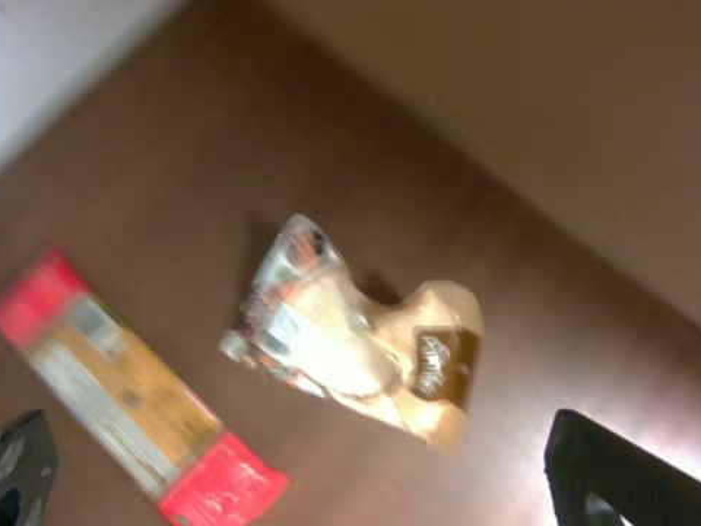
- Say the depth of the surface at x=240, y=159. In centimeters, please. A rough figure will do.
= 49
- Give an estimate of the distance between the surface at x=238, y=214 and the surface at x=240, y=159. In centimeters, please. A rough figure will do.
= 6
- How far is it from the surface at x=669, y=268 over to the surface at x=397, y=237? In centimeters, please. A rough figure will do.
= 25
